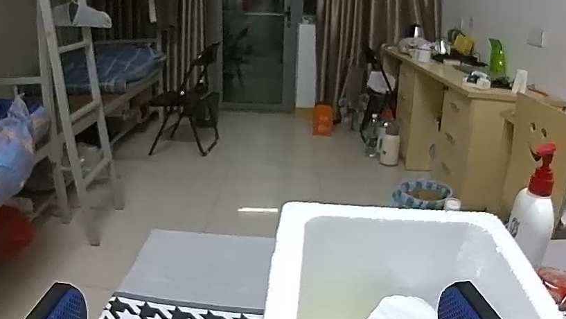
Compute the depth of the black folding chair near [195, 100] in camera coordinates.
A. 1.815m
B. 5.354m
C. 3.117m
C
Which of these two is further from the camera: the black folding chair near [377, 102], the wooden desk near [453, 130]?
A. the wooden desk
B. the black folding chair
B
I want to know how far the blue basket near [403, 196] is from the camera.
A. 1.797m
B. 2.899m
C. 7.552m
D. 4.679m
A
